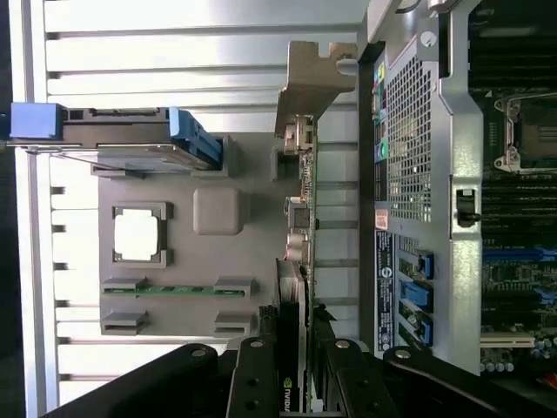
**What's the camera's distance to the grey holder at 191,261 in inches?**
13.8 in

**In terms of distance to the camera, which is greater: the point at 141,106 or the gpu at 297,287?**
the point at 141,106

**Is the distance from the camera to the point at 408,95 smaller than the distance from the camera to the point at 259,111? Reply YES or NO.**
YES

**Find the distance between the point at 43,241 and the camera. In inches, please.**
14.2 in

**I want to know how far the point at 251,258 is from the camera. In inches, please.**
13.8 in

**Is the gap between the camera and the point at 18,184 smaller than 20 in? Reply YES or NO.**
YES

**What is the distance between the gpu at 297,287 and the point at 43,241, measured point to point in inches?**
13.3 in

